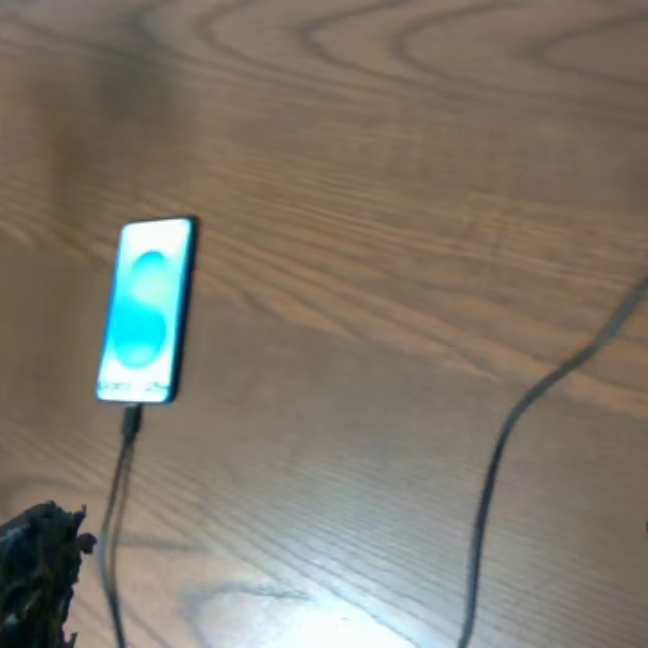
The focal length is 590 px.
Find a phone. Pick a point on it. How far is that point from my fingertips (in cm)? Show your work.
Where the fingertips would meet: pixel (340, 535), depth ≈ 9.5 cm
Phone: pixel (141, 357), depth ≈ 47.6 cm
Forward = object depth - fingertip depth = 47.6 - 9.5 = 38.1 cm
Right of the fingertips ≈ -16.3 cm
Down from the fingertips ≈ -0.5 cm
Distance = √(forward² + right² + down²) = √(38.1² + (-16.3)² + (-0.5)²) = 41.4 cm
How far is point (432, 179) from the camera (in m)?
0.43
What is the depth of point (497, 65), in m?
0.44
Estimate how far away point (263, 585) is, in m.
0.41
